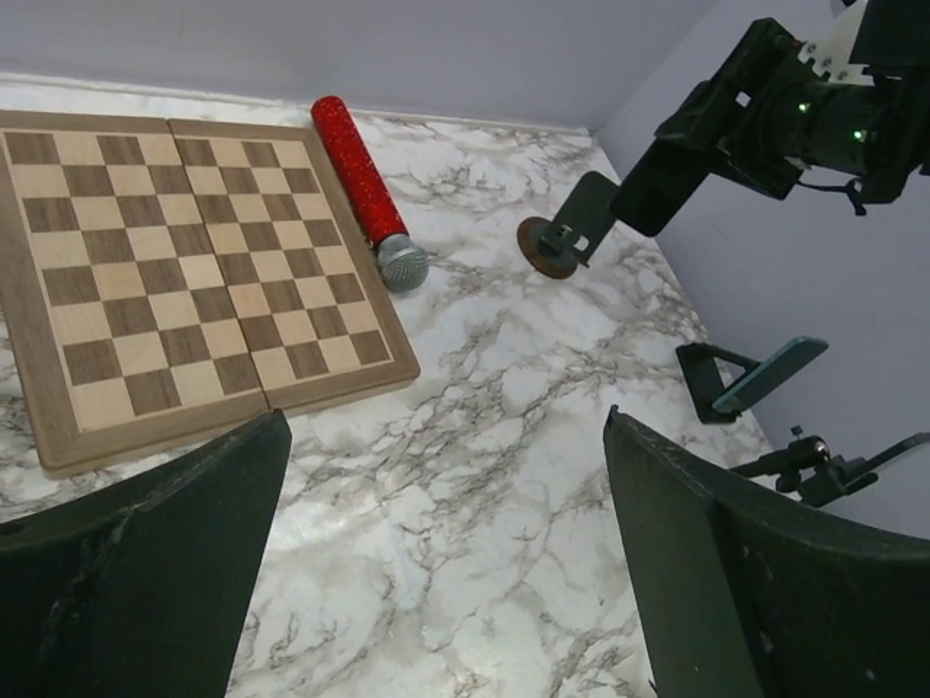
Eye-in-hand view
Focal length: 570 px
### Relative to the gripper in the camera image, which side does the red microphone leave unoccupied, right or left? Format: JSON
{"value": "right"}

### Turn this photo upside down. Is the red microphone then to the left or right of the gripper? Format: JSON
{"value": "right"}

